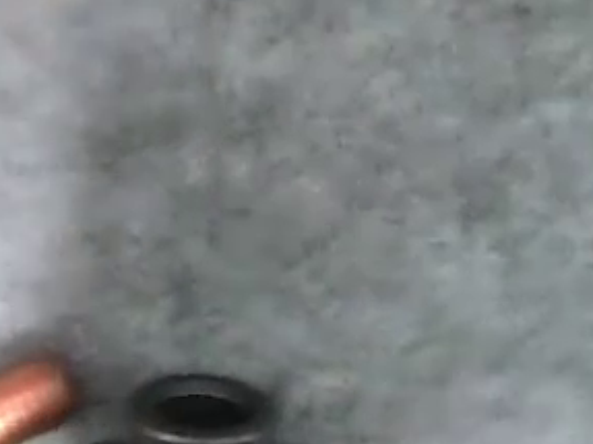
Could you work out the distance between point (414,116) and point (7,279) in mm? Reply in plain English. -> roughly 48 millimetres
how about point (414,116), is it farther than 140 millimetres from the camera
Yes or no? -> no
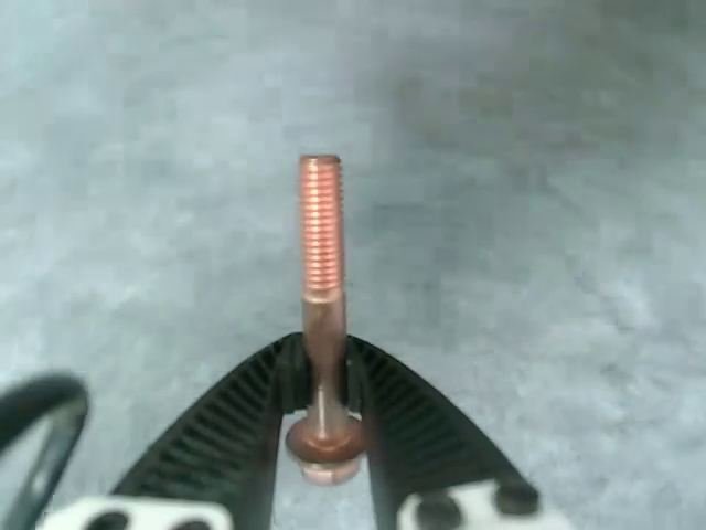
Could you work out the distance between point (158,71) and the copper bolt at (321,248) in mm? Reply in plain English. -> roughly 69 millimetres
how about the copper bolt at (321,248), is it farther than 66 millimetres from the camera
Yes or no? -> yes
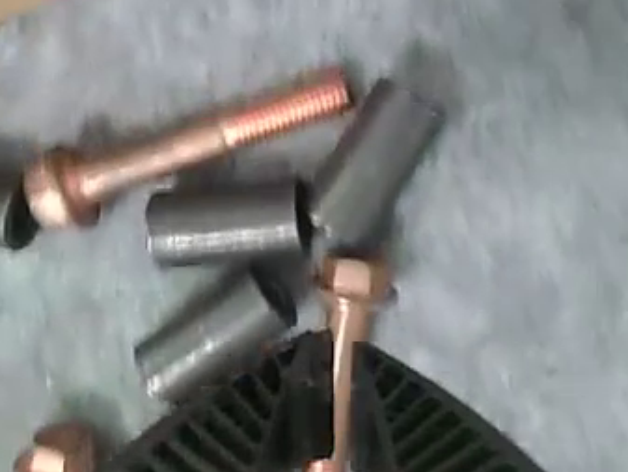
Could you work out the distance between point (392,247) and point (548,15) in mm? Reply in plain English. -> roughly 63 millimetres
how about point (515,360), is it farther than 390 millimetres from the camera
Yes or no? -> no
